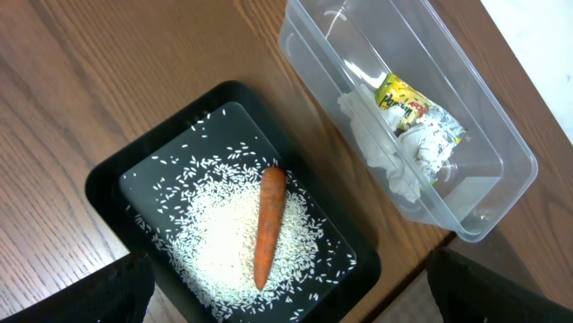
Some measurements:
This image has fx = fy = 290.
hand lateral shift for the black tray at column 112, row 180 (centimetres; count right as positive) = -17.9
TCP lateral offset to the carrot at column 273, row 182 (centimetres; count right as positive) = -1.5
forward distance from the fingertips along the gripper's pointing direction to the black tray at column 112, row 180 (centimetres) = 18.4
